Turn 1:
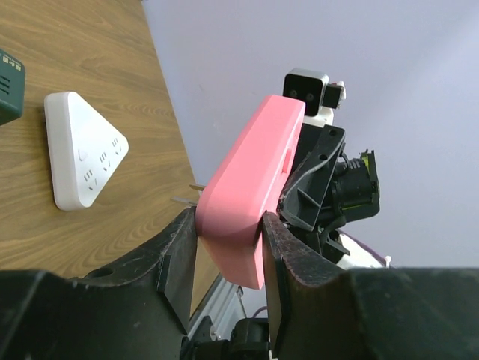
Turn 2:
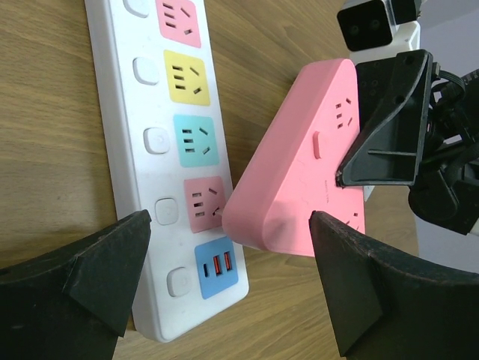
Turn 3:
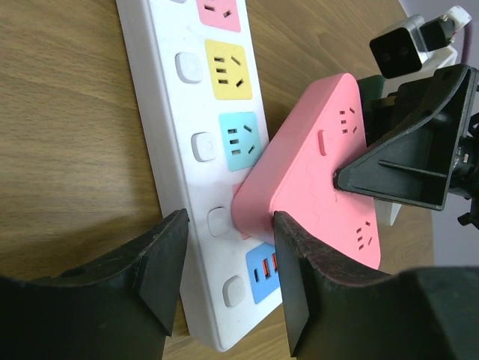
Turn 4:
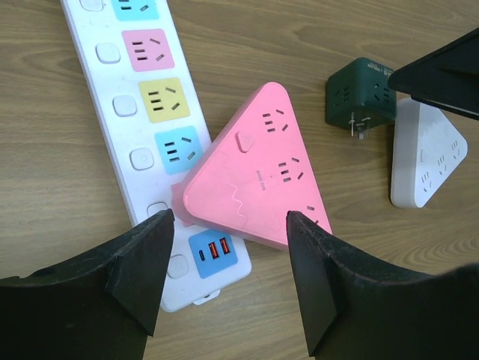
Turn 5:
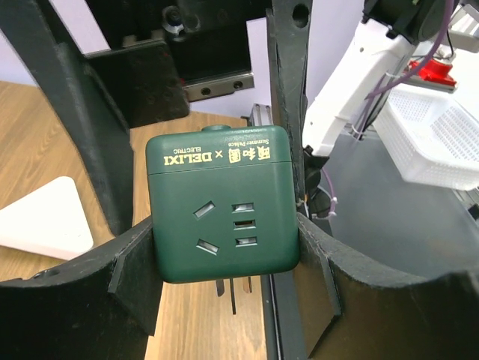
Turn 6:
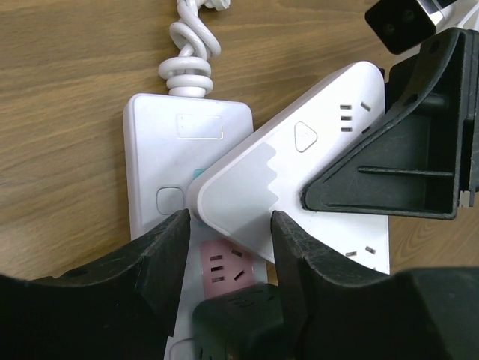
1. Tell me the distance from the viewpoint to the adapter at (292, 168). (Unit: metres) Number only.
0.159
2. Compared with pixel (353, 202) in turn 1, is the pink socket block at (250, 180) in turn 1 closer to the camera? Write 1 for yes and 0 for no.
1
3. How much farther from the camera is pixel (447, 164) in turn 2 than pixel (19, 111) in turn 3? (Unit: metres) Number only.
0.159
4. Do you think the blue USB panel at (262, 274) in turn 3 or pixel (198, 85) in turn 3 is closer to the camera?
pixel (198, 85) in turn 3
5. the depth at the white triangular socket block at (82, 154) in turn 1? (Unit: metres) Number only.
0.338
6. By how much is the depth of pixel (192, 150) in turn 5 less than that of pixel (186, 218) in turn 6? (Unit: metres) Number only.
0.031
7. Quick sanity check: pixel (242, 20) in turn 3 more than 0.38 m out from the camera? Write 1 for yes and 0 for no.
0
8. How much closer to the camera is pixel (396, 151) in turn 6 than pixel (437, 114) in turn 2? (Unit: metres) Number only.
0.113
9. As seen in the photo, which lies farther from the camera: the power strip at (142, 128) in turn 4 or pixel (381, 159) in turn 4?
pixel (381, 159) in turn 4
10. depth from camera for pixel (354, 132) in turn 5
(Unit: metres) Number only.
0.830
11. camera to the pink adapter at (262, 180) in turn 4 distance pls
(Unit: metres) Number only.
0.225
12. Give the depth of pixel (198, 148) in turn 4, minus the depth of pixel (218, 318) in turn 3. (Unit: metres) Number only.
0.080
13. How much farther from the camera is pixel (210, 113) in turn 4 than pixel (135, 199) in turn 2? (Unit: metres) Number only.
0.118
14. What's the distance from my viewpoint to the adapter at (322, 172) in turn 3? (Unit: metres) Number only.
0.184
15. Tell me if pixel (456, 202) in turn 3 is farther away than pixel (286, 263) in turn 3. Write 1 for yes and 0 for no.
1
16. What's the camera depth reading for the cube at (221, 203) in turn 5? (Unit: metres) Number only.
0.110
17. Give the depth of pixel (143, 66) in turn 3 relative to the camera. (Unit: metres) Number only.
0.148
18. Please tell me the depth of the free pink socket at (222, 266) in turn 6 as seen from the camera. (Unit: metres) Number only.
0.168
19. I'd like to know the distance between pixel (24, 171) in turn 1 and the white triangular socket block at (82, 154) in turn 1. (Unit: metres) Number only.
0.059
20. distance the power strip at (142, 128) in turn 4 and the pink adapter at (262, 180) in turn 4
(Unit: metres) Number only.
0.099
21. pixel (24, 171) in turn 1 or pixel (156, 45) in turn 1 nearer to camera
pixel (24, 171) in turn 1
